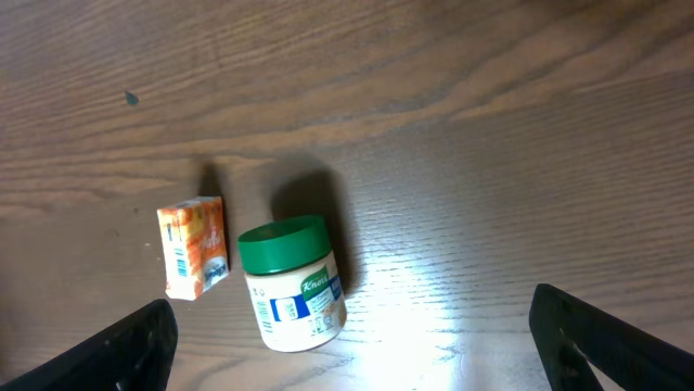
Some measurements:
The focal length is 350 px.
(1) Please say distance from gripper finger tip until the jar located at 287,260.
Solution: 14.1 cm.
(2) Where does the orange packet located at 191,221 sit, left or right, with respect to the gripper?
Solution: Left.
(3) how much further does the gripper need to advance to be level with the orange packet located at 191,221
Solution: 16.9 cm.
